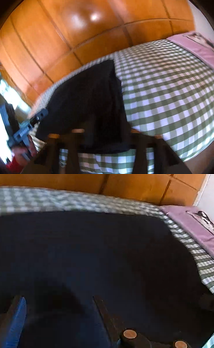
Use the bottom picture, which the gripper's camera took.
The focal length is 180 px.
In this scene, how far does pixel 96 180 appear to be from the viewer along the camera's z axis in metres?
0.572

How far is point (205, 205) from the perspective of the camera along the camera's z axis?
107.4 centimetres

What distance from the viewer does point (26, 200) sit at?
354 mm

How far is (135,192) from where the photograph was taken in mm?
724

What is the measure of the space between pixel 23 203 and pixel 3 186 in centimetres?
10.7

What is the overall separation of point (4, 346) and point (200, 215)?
0.887 m

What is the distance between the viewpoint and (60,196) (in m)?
0.439

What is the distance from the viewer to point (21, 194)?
36.7 centimetres

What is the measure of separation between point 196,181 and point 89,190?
31.03 inches

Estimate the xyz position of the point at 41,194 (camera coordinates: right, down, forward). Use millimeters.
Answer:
(-157, -169, 407)

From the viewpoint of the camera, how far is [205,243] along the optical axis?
59.3cm

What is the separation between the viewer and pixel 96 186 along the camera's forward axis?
0.590 m

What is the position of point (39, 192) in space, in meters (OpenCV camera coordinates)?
(-0.165, -0.173, 0.408)

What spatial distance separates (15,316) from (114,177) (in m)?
0.622

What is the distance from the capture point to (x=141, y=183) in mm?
710

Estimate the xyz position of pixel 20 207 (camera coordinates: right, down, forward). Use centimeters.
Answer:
(-17.1, -10.8, 32.2)
